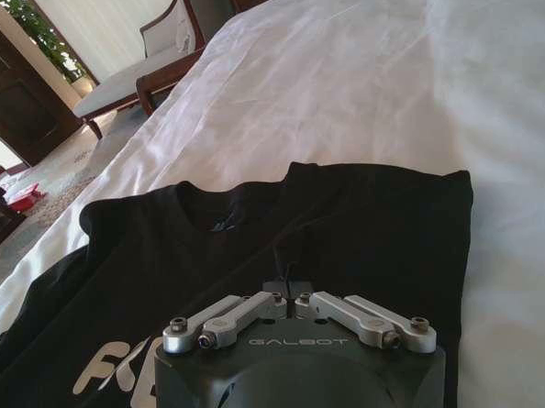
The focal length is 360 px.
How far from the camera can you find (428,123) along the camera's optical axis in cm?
35.9

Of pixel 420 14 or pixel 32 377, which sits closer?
pixel 32 377

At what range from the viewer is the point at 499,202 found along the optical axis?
0.873ft

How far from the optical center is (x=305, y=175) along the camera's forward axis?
367 mm

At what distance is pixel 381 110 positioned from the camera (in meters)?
0.41

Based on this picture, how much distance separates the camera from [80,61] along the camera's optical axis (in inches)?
155.42

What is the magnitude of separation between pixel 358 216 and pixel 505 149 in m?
0.13

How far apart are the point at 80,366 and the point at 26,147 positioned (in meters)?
4.73

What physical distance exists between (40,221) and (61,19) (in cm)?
227.4

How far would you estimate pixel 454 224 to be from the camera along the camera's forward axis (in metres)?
0.26

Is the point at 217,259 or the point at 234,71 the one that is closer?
the point at 217,259

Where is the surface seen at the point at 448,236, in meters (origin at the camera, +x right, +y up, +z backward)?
(0.126, -0.023, -0.257)

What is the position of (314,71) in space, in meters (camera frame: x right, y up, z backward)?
(0.068, 0.215, -0.583)

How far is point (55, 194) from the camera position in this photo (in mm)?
2974

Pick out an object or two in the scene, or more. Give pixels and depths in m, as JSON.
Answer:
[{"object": "T-shirt", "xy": [254, 221], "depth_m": 0.356}, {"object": "bed", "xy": [364, 92], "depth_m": 0.455}]

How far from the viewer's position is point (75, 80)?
4.76m

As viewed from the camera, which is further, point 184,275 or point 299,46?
point 299,46

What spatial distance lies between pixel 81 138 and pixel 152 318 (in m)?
4.34
